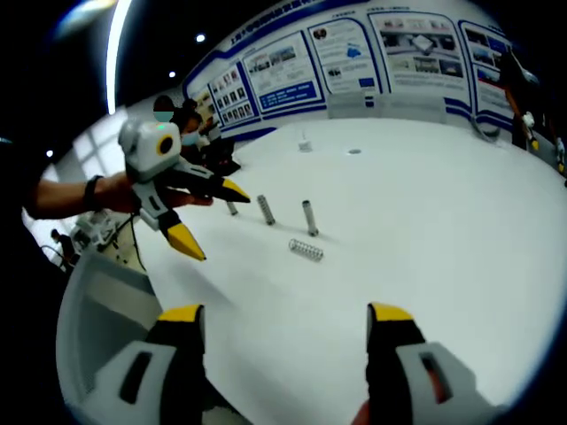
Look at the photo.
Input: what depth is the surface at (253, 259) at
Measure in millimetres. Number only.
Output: 274
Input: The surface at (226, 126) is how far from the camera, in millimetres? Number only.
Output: 3350
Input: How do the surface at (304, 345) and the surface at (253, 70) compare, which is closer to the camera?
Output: surface at (304, 345)
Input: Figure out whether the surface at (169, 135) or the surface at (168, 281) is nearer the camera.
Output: surface at (169, 135)
